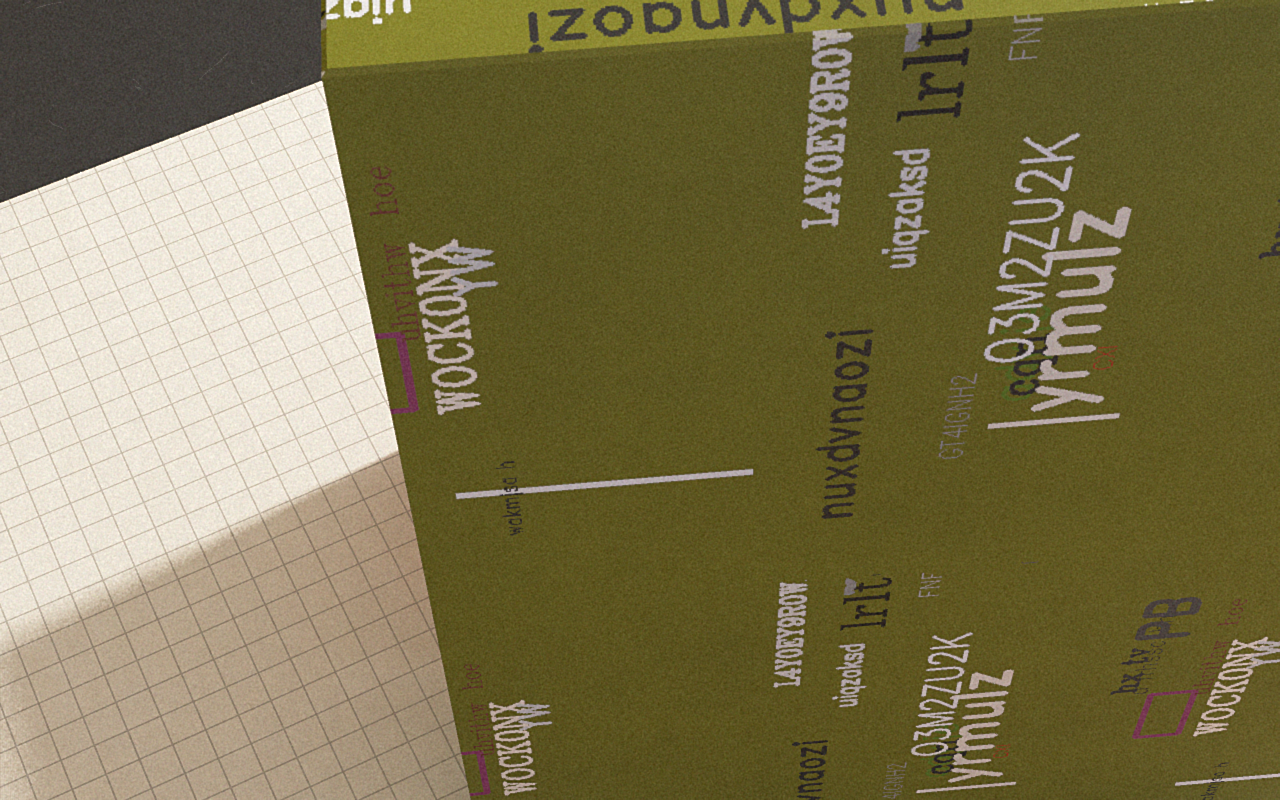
what is distance of the spot at pixel (534, 755) to the camera
(in centimeters) Number only.
45.7
Which one is closer to the lens, the spot at pixel (58, 160) or the spot at pixel (774, 385), in this image?
spot at pixel (774, 385)
What's the camera depth reading for the spot at pixel (843, 496)? (in centimeters) Number only.
38.2
How far does the spot at pixel (995, 509) lie from the point of view of this shot? (in centimeters) Number only.
39.0
Give an estimate of the distance between the spot at pixel (534, 755) and the spot at pixel (774, 385). (in centimeters) Number only.
13.5
Estimate the camera's range to the spot at pixel (1254, 726). (in centimeters) Number only.
47.4
How far off is the spot at pixel (843, 496) from the spot at pixel (1254, 726)? (in centimeters) Number only.
14.2
what is distance between the spot at pixel (347, 186) and the spot at pixel (995, 509)
(in centimeters) Number only.
14.1
